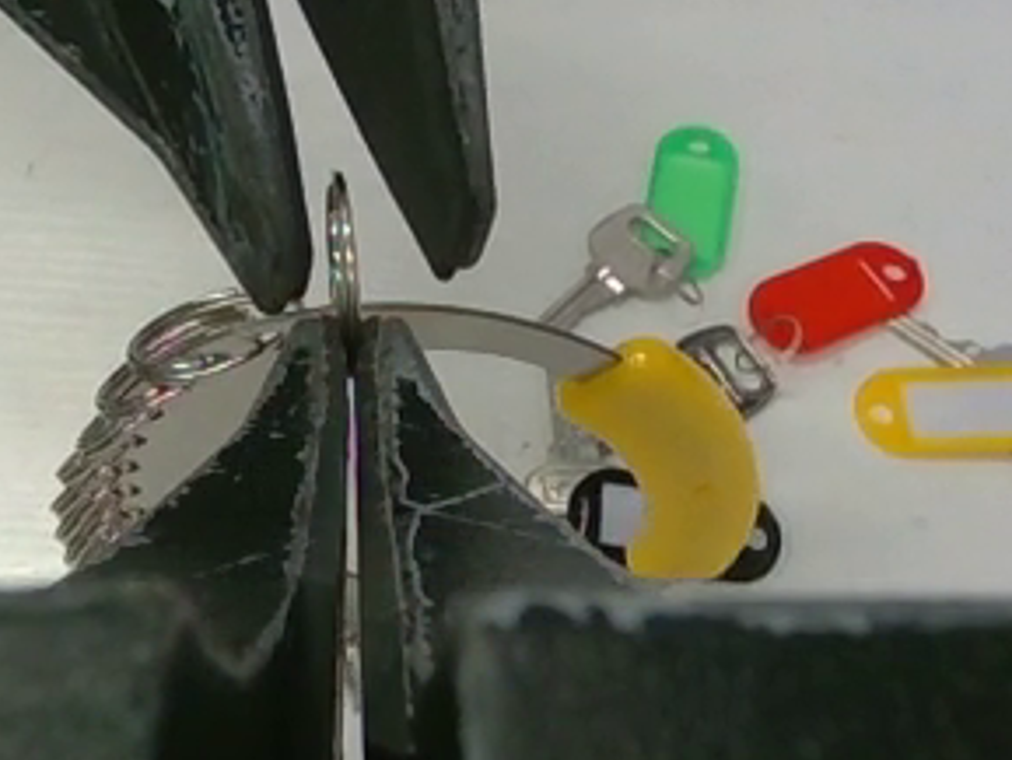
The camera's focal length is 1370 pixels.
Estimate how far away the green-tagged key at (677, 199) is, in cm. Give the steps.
Actual size ≈ 2.3 cm
Endpoints: (646, 196), (733, 207)
Apparent size = √((733 - 646)² + (207 - 196)²) = 88 px
Depth = focal length · actual size / apparent size = 1370 · 2.3 / 88 = 35.8 cm
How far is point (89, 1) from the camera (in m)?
0.17
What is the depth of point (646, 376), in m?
0.18
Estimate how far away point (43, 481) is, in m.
0.31
